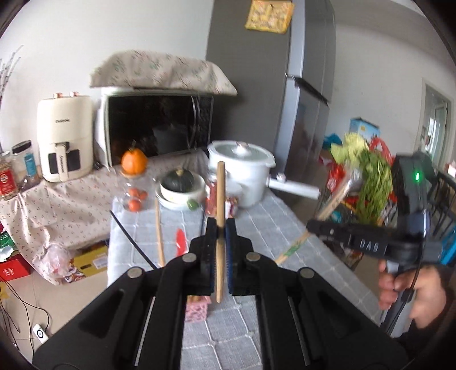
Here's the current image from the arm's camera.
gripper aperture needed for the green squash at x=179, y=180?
It's about 10.0cm across.
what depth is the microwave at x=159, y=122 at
The depth is 58.6cm.
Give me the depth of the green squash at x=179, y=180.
That's 54.4cm.
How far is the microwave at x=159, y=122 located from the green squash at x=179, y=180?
Looks like 23.2cm.
